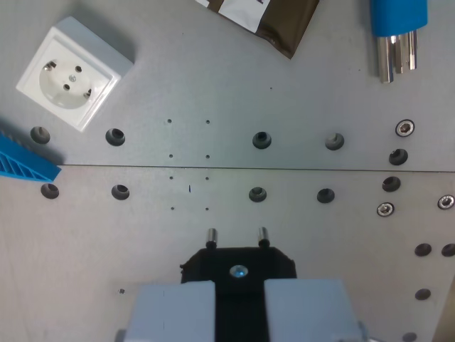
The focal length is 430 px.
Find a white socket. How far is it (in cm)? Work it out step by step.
Pixel: (75, 70)
Edge pixels: (45, 108), (99, 37)
Size in the image = √((99 − 45)² + (108 − 37)²) = 89 px
Real size ≈ 7.3 cm
Distance from the camera = focal length × real size / size in the image = 430 × 7.3 / 89 = 35.3 cm
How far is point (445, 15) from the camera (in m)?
0.366
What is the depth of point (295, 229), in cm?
46.2
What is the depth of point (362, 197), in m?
0.447
